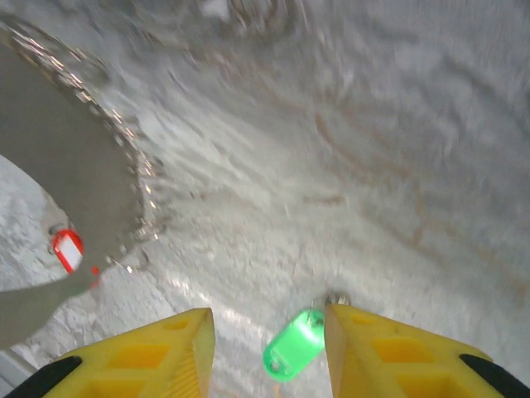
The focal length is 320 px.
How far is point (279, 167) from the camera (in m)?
0.20
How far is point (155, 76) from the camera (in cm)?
22.7
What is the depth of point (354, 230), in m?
0.18
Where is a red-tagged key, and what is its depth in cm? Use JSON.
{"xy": [67, 244], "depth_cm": 23.3}
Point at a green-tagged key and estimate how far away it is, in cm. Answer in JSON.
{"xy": [299, 343], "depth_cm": 18.0}
